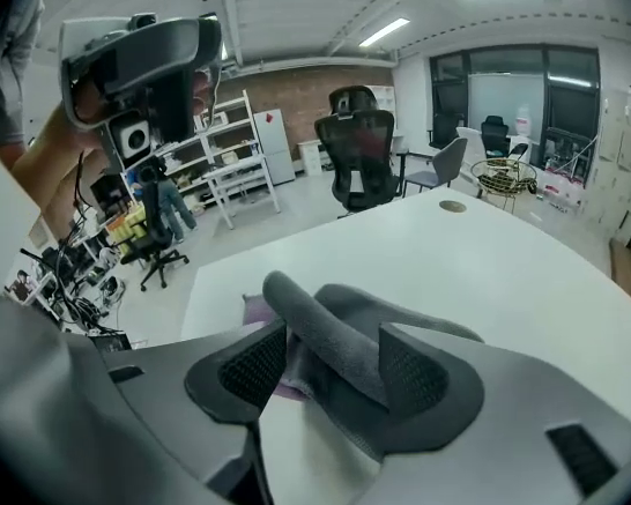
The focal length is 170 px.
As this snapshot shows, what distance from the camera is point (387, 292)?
19.0 cm

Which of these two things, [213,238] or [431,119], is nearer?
[213,238]

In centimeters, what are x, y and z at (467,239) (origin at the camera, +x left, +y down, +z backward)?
(-23.6, -1.6, -21.4)

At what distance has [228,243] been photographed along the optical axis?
2.03 m

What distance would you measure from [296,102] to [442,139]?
3370 millimetres

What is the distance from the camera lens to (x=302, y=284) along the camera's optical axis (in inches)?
8.97

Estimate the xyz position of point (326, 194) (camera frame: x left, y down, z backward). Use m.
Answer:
(-0.162, -0.882, -2.559)

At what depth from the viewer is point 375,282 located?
20.5 cm

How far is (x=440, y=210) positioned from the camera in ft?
0.94

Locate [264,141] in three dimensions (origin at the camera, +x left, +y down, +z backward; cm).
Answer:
(103.8, -213.8, -296.0)

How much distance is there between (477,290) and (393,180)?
1145mm

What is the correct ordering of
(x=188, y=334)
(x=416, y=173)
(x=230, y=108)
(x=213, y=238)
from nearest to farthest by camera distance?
(x=188, y=334) < (x=416, y=173) < (x=213, y=238) < (x=230, y=108)

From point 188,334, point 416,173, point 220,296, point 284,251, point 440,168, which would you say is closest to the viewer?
point 188,334

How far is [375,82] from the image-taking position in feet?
10.11

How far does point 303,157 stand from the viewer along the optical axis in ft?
11.24

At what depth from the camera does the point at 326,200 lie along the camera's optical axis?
238.8 centimetres

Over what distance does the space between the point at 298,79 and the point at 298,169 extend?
2101mm

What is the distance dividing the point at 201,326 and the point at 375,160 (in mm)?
1141

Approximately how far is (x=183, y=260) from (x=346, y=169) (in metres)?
2.17

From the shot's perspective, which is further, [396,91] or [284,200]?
[396,91]

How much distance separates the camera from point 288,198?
2757 mm

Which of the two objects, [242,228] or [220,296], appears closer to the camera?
[220,296]

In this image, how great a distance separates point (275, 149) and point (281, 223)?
198.5cm
